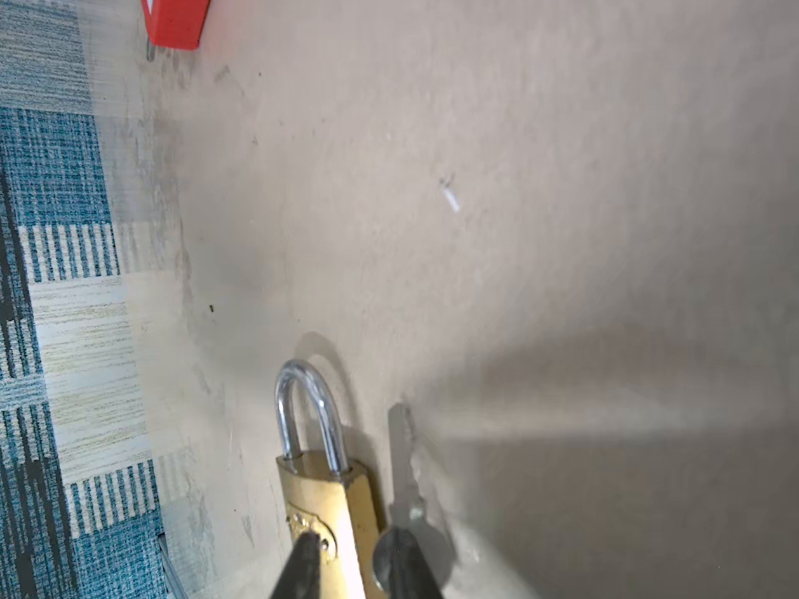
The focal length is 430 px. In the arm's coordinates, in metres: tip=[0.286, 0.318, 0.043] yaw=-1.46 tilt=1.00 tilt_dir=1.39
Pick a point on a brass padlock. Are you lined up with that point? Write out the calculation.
Brass padlock: pixel (326, 483)
Spot straight below the gripper: (438, 513)
Gap right in the picture ~ -0.029 m
Gap up in the picture ~ -0.003 m
Picture right, in the arm's axes = (cos(yaw), sin(yaw)) = (cos(-1.46), sin(-1.46)) = (0.111, -0.994)
Picture up, in the arm's axes = (-sin(yaw), cos(yaw)) = (0.994, 0.111)
Move = gap right * picture right + gap up * picture up = -0.029 * (0.111, -0.994) + (-0.003) * (0.994, 0.111) = (-0.006, 0.028) m
Target = tip + move = (0.286, 0.318) + (-0.006, 0.028) = (0.280, 0.346) m
Distance to move = sqrt((-0.006)**2 + 0.028**2) = 0.029 m
Lined up (within 0.02 m)? 0.029 >= 0.02, so no
